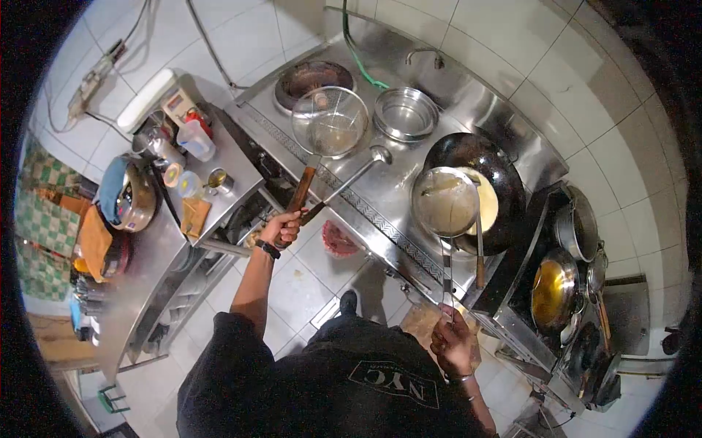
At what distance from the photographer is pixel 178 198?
0.660 meters

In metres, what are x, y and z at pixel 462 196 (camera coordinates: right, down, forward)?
(0.257, -0.059, 0.517)

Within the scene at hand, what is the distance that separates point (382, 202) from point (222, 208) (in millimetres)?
614

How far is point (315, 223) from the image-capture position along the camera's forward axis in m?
1.439

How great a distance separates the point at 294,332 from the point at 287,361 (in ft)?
3.744

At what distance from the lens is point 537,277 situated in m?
0.590

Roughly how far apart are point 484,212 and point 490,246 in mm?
149

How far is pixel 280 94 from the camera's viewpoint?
93.4 centimetres

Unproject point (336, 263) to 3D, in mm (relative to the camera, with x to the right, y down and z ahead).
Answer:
(-139, 267, 1382)

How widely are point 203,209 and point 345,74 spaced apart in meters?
0.892

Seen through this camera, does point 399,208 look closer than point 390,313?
Yes

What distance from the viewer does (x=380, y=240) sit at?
807 mm

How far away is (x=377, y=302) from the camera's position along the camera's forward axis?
1431mm

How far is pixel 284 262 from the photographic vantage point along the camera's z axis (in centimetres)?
145.9

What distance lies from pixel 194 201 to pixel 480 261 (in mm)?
1047

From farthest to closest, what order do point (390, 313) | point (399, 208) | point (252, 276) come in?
point (390, 313)
point (399, 208)
point (252, 276)

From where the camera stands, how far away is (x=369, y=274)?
1.418m

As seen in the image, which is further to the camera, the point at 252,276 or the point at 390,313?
the point at 390,313

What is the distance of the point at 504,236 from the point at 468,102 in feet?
2.367

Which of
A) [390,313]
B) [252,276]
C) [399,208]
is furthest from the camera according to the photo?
[390,313]

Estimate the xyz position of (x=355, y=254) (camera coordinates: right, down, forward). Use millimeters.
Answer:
(-18, 202, 1316)

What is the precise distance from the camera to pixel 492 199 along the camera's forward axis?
0.784 meters
